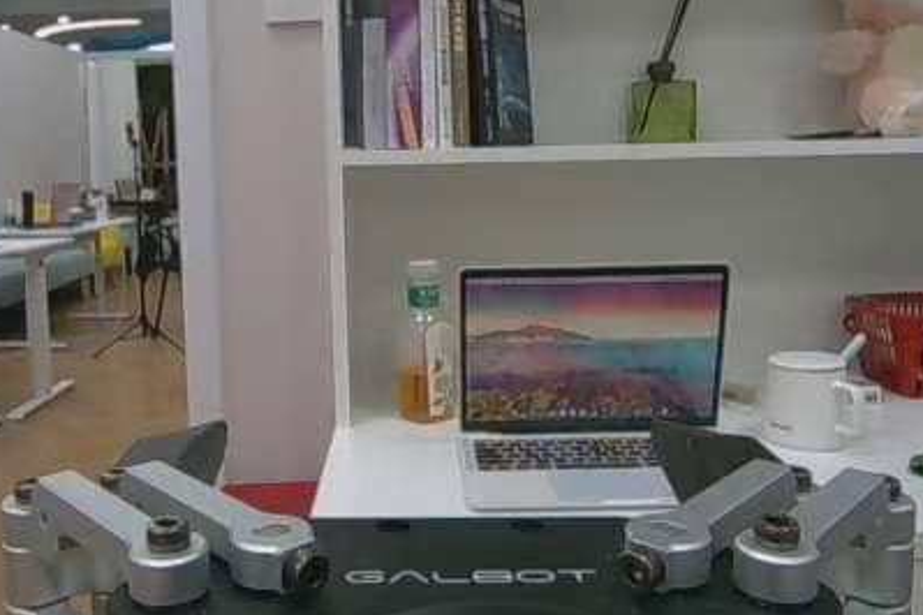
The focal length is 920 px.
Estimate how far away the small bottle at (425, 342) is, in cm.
115.1
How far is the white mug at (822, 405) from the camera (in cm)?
100.5
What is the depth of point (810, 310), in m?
1.344
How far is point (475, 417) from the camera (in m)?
1.050
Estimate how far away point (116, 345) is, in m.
5.154
